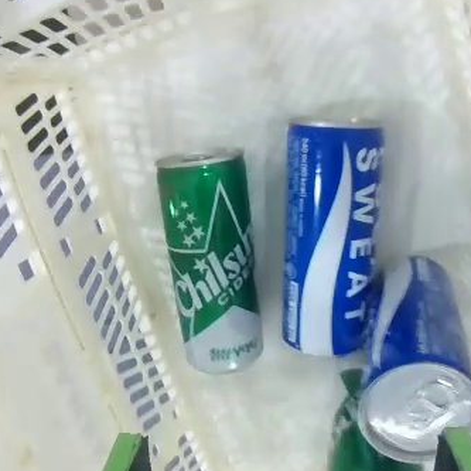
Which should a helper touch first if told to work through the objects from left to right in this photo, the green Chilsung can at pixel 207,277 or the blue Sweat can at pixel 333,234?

the green Chilsung can

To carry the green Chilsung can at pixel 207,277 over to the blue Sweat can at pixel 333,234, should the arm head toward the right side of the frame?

yes

